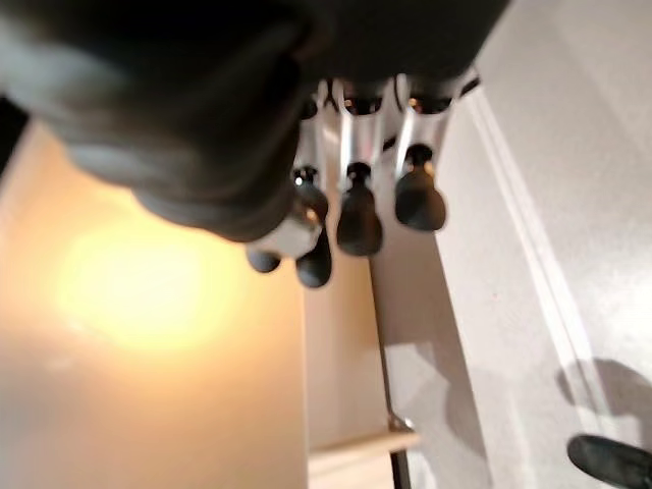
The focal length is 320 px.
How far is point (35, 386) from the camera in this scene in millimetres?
206

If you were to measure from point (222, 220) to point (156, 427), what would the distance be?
22.7 cm

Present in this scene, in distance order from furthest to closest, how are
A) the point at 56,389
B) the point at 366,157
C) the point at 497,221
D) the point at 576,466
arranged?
the point at 497,221 → the point at 576,466 → the point at 56,389 → the point at 366,157

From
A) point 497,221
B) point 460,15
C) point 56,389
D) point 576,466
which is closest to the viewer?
point 460,15

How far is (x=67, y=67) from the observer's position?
40 mm

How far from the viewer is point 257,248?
0.114 meters

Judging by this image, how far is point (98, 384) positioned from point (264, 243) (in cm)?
20.2

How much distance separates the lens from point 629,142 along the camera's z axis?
1.941ft

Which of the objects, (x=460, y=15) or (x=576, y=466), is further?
(x=576, y=466)

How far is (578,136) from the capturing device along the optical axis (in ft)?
2.157

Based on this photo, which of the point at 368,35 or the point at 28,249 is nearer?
the point at 368,35

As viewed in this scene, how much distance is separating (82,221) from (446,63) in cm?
27.0

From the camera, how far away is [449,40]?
8.4 cm

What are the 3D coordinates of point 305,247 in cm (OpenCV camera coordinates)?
(-0.2, -0.5, 11.5)

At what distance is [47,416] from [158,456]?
0.076 metres

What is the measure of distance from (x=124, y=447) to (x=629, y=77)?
0.968m

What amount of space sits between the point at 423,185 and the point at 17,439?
0.889ft

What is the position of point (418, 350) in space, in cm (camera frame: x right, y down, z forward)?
(27.0, 22.8, 80.8)

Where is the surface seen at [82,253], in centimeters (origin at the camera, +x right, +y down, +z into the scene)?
(-17.4, -0.5, 24.5)

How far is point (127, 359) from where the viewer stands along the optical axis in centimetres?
24.0

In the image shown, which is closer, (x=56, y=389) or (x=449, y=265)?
(x=56, y=389)

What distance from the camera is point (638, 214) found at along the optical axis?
0.561 metres

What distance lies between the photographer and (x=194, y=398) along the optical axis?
256 mm
